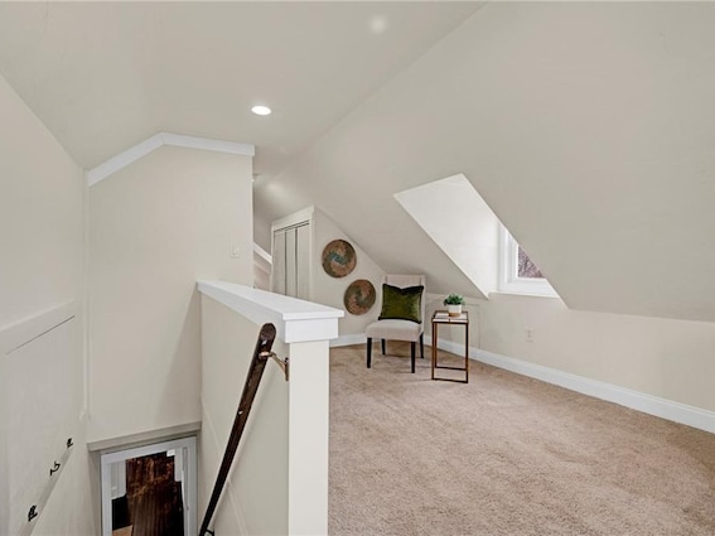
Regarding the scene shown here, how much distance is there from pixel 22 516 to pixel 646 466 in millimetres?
2964

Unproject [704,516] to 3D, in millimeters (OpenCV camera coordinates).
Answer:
(1517, 1088, 1782)

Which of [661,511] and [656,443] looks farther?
[656,443]

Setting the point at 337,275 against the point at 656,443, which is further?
the point at 337,275

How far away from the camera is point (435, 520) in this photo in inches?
69.4

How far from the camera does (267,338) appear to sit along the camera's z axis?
1.38 m

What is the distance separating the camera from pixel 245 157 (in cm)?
363

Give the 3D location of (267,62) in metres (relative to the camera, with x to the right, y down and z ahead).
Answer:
(-0.48, -1.09, 2.09)

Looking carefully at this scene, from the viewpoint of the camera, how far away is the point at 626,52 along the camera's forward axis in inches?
67.2

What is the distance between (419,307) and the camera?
15.2 ft

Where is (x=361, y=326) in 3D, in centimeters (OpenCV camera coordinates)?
(5, 81, 557)

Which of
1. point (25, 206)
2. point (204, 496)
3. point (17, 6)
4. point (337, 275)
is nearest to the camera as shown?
point (17, 6)

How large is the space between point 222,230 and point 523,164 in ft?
8.03

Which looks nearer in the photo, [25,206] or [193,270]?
[25,206]

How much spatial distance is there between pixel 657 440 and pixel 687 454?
185 mm

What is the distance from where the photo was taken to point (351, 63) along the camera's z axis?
7.08ft

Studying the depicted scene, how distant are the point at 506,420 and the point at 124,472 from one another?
5051 millimetres

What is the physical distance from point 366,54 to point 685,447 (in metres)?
2.94

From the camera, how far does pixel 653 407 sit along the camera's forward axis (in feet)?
9.71

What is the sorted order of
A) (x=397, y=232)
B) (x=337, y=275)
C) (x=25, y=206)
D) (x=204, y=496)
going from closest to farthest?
(x=25, y=206)
(x=204, y=496)
(x=397, y=232)
(x=337, y=275)

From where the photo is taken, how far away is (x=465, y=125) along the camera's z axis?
257cm

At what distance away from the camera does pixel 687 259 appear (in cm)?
238

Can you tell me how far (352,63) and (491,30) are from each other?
711mm
